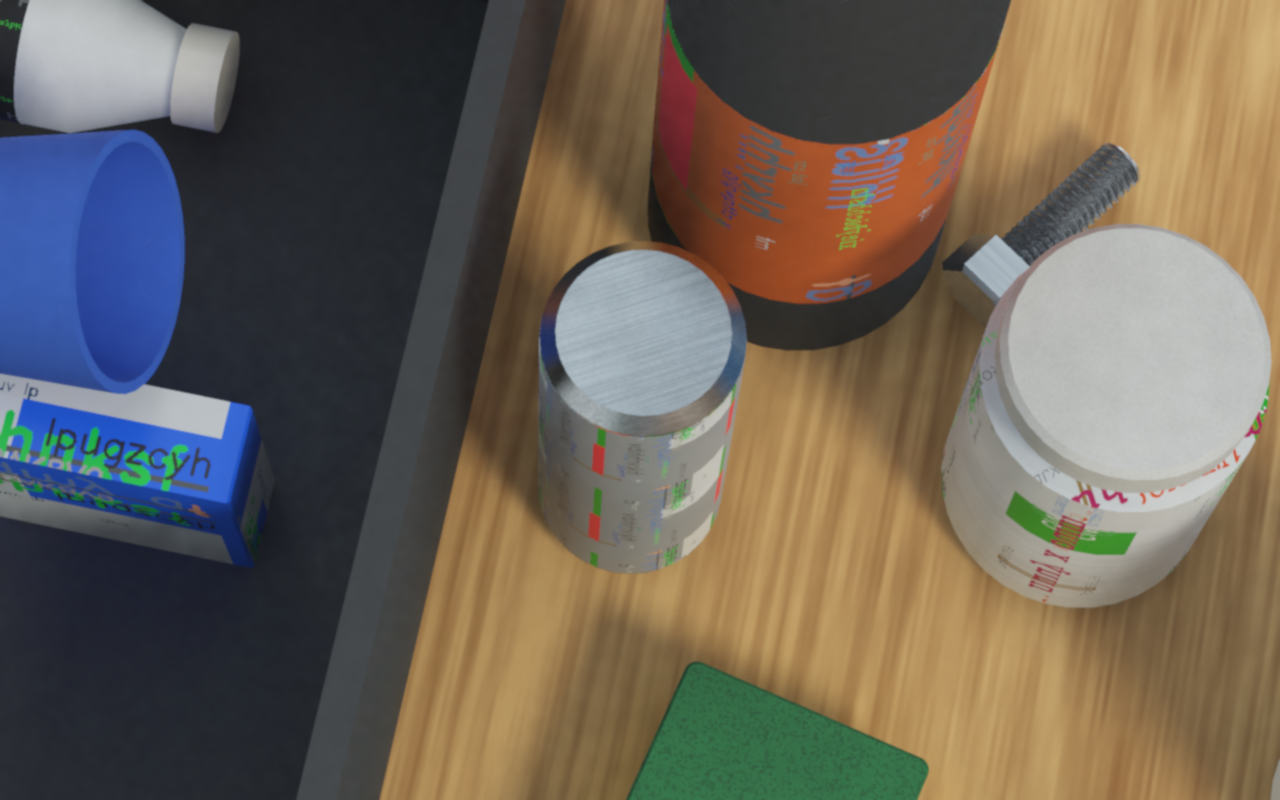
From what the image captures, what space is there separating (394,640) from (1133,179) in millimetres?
269

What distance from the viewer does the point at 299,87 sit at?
42.24 inches

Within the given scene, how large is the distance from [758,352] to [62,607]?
21.5 cm

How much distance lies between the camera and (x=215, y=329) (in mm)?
1047

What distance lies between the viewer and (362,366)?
41.13 inches

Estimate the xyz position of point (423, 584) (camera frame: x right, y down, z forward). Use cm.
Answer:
(-6.1, 5.2, 100.7)

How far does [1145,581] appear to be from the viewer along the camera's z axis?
1.012 meters

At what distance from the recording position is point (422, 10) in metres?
1.082

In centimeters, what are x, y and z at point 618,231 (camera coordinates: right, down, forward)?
(-0.6, -5.0, 106.4)

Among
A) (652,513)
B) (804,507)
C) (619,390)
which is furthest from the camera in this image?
(804,507)

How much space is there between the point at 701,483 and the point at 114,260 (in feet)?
0.554

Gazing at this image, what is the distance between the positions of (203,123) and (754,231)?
17.5cm

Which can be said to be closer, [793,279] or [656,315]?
[656,315]

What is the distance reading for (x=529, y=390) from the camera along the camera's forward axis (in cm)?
104.7

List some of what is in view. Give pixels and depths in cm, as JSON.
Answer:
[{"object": "bolt", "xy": [1038, 230], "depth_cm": 104.8}]

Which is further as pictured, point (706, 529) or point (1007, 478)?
point (706, 529)

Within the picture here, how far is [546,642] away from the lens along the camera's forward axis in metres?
1.023

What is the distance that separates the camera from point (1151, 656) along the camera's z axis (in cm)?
102.7
